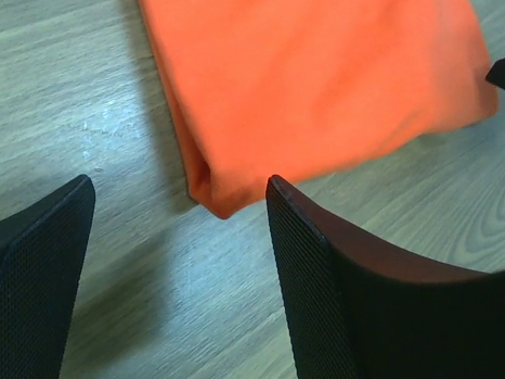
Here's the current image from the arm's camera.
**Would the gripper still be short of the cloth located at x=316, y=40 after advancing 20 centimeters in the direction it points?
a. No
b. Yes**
a.

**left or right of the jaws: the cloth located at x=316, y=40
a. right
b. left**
a.

